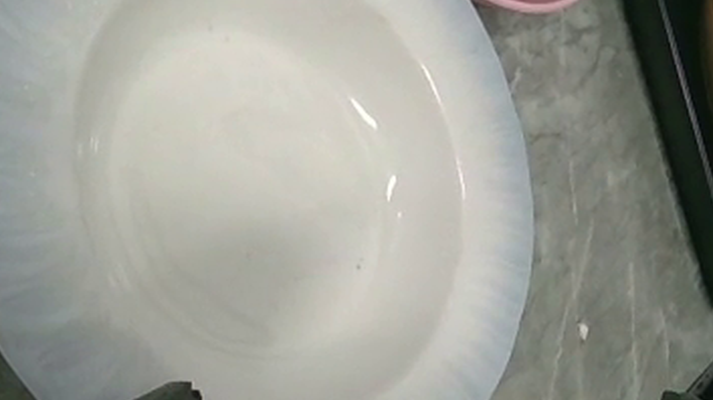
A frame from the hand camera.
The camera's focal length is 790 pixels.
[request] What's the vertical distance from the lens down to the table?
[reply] 20.3 centimetres
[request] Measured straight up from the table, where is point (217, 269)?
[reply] 0.0 centimetres
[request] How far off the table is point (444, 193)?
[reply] 2.6 centimetres
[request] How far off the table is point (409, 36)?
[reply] 3.1 centimetres
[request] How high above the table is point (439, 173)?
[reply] 2.6 centimetres
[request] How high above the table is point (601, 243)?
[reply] 0.0 centimetres
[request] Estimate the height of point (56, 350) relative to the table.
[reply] 3.7 centimetres
